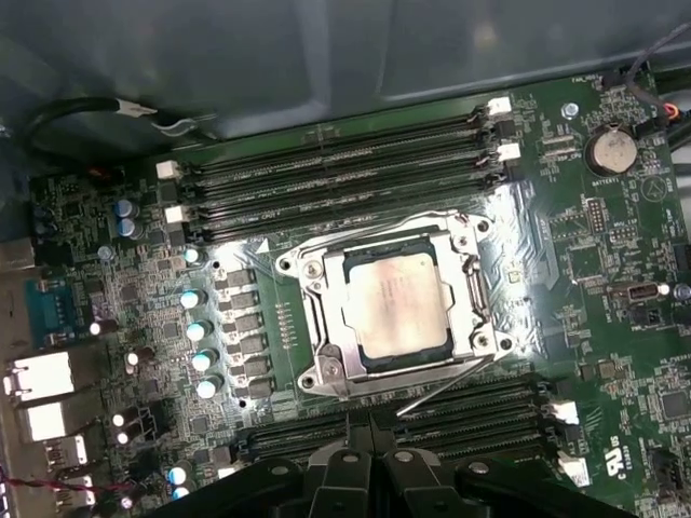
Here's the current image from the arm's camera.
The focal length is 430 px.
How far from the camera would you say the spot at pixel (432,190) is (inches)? I'd say 7.8 inches.
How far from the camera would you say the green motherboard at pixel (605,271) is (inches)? I'd say 7.9 inches.
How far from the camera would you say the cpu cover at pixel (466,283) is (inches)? I'd say 7.7 inches.
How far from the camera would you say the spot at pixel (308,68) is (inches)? I'd say 6.2 inches.
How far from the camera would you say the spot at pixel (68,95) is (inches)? I'd say 5.6 inches.
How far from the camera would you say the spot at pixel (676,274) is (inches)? I'd say 7.9 inches.
